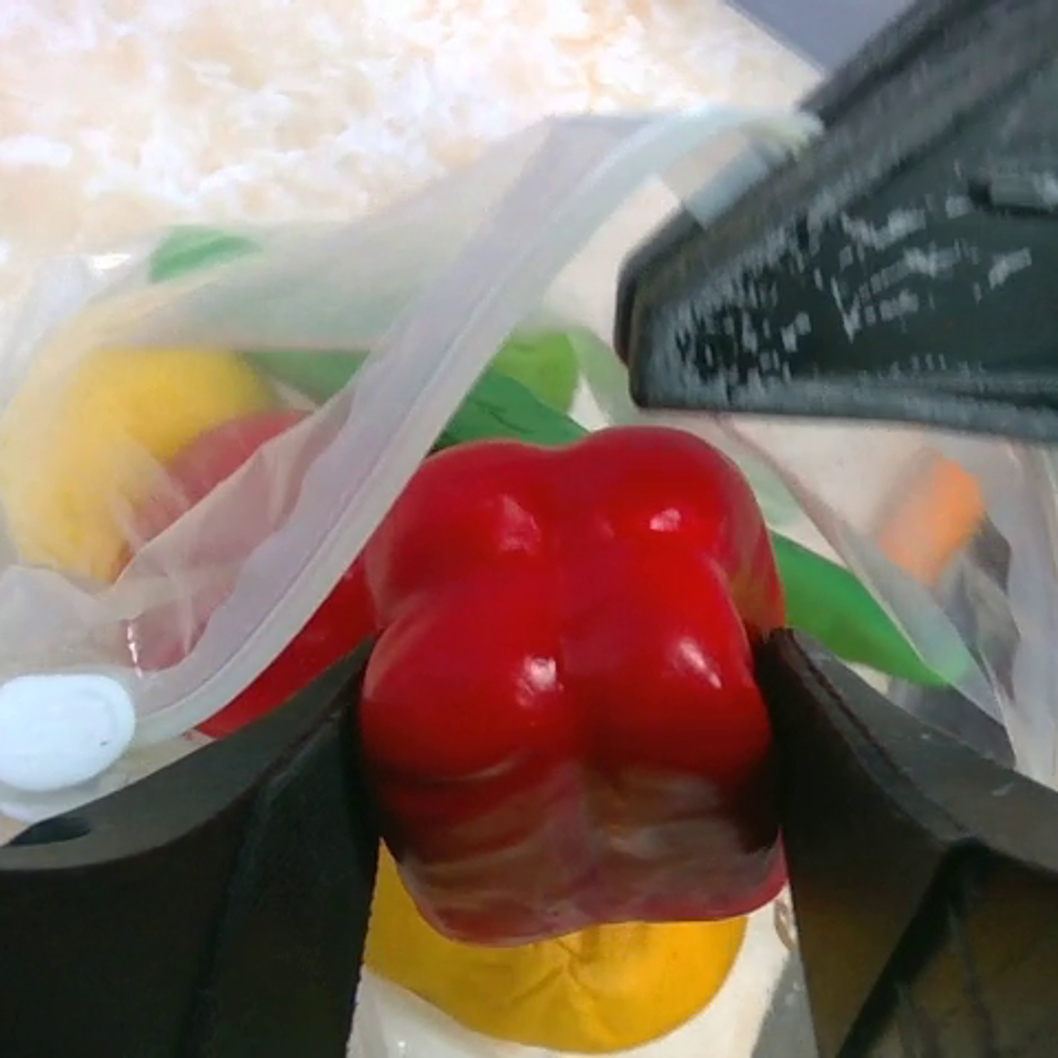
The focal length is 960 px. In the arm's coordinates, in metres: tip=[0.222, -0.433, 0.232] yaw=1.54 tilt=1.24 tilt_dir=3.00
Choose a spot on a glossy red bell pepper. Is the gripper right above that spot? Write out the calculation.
Glossy red bell pepper: at (569, 563)
Spot straight below the gripper: (588, 652)
Gap right in the image ≈ -0.014 m
Gap up in the image ≈ 0.002 m
Image right, in the arm's axes = (cos(yaw), sin(yaw)) = (cos(1.54), sin(1.54)) = (0.031, 1.000)
Image up, in the arm's axes = (-sin(yaw), cos(yaw)) = (-1.000, 0.031)
Move = gap right × image right + gap up × image up = -0.014 × (0.031, 1.000) + 0.002 × (-1.000, 0.031) = (-0.002, -0.014) m
New position = tip + move = (0.222, -0.433) + (-0.002, -0.014) = (0.220, -0.447) m
Length of the move = √((-0.002)² + (-0.014)²) = 0.014 m
Lined up (within 0.02 m)? 0.014 < 0.02, so yes
